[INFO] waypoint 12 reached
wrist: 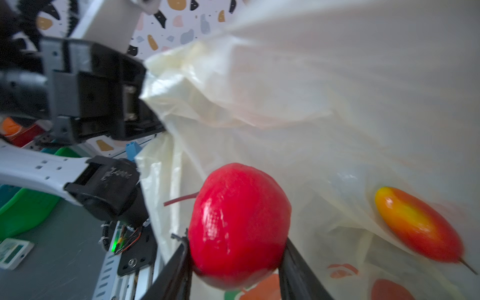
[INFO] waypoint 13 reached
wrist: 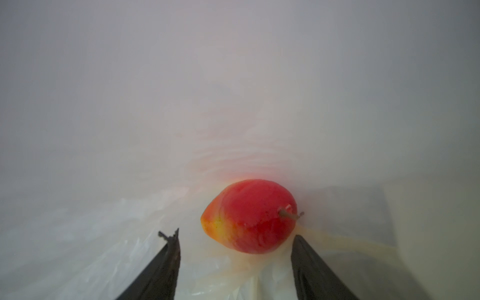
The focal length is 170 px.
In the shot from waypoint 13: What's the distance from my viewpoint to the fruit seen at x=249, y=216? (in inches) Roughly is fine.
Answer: 4in, roughly.
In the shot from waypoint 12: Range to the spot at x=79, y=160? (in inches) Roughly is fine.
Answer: Estimated at 11in.
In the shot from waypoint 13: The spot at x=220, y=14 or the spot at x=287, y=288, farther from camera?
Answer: It would be the spot at x=220, y=14.
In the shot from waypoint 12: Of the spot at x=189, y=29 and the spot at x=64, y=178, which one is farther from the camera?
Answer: Looks like the spot at x=189, y=29.
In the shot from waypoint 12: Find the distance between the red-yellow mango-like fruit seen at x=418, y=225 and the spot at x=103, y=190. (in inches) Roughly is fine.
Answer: My estimate is 16in.
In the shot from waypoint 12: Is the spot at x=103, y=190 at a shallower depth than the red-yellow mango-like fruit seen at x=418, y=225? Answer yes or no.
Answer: no
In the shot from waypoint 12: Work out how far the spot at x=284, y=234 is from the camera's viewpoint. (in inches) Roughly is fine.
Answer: It's roughly 3in from the lens.
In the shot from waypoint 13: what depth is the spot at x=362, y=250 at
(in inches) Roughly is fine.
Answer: Around 3in.
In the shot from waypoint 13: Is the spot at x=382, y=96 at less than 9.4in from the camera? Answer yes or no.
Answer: yes
